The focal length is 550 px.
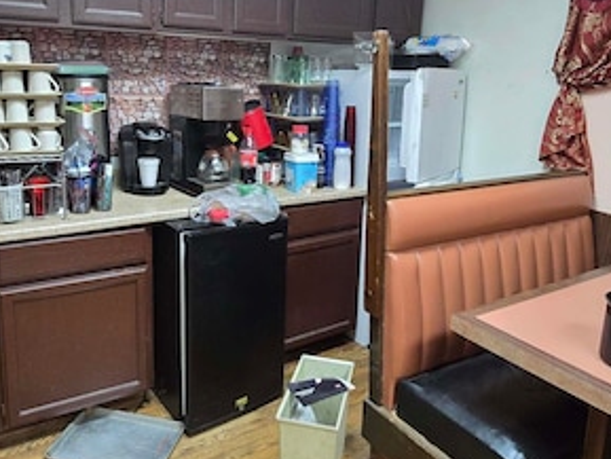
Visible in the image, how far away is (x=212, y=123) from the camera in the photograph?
2464 mm

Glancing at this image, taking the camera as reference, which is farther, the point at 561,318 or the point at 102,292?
the point at 102,292

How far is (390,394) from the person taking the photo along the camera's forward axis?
1.98m

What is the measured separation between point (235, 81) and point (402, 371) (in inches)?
69.0

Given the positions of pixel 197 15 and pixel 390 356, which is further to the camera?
pixel 197 15

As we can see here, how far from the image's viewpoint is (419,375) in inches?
77.8

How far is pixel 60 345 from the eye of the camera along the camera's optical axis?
81.2 inches

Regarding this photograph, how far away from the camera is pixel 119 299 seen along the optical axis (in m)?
2.13

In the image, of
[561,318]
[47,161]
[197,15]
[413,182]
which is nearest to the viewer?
[561,318]

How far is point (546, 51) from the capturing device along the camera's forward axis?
8.43ft

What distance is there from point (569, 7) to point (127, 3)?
1966mm

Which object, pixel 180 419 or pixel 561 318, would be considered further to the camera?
pixel 180 419

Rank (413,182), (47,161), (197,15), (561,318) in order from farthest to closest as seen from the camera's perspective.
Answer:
(413,182), (197,15), (47,161), (561,318)

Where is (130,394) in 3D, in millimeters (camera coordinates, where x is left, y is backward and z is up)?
(716, -2287, -650)

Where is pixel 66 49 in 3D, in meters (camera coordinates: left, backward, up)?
(1.12, -2.44, 0.85)

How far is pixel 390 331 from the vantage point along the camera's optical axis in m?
1.91

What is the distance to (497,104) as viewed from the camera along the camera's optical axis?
9.25 ft

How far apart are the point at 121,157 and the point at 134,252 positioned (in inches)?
19.5

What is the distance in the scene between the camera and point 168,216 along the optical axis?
210cm

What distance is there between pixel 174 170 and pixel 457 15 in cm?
175

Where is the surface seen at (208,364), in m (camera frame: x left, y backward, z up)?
(0.38, -2.20, -0.51)

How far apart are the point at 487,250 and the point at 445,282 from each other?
0.81ft

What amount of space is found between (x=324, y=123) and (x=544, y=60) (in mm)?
1093
